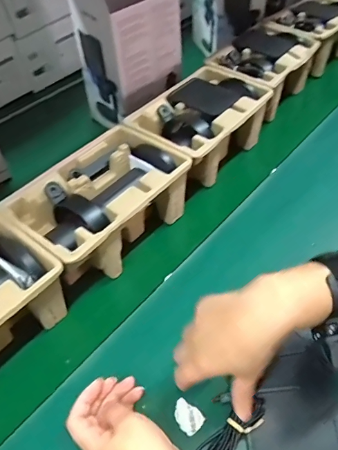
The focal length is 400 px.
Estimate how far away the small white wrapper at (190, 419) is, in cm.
42.4
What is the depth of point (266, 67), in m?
0.75
